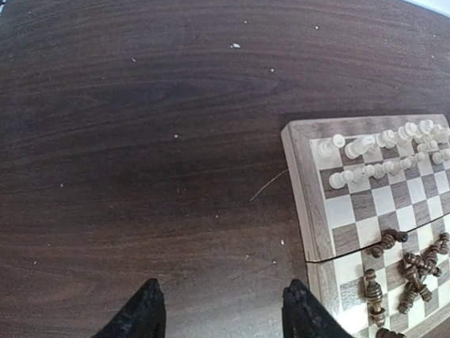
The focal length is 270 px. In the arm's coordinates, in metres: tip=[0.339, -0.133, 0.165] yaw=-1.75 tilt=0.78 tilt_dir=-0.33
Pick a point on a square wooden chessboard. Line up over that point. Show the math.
Square wooden chessboard: at (421, 201)
Where the gripper would land: (200, 265)
Offset right in the image: about 0.265 m
Offset up in the image: about 0.054 m
Image right, in the arm's axes = (cos(yaw), sin(yaw)) = (cos(-1.75), sin(-1.75)) = (-0.178, -0.984)
Image up, in the arm's axes = (-sin(yaw), cos(yaw)) = (0.984, -0.178)
Move = offset right * image right + offset up * image up = 0.265 * (-0.178, -0.984) + 0.054 * (0.984, -0.178) = (0.006, -0.270) m
New position = tip + move = (0.339, -0.133) + (0.006, -0.270) = (0.345, -0.403) m
Length of the move = sqrt(0.006^2 + (-0.270)^2) = 0.270 m
Lined up already (within 0.02 m)? 0.270 >= 0.02, so no
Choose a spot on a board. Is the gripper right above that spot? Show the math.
Board: at (343, 221)
Where the gripper would land: (200, 265)
Offset right in the image: about 0.140 m
Offset up in the image: about 0.037 m
Image right, in the arm's axes = (cos(yaw), sin(yaw)) = (cos(-1.75), sin(-1.75)) = (-0.178, -0.984)
Image up, in the arm's axes = (-sin(yaw), cos(yaw)) = (0.984, -0.178)
Move = offset right * image right + offset up * image up = 0.140 * (-0.178, -0.984) + 0.037 * (0.984, -0.178) = (0.011, -0.144) m
New position = tip + move = (0.339, -0.133) + (0.011, -0.144) = (0.350, -0.277) m
Length of the move = sqrt(0.011^2 + (-0.144)^2) = 0.144 m
Lined up (within 0.02 m)? 0.144 >= 0.02, so no
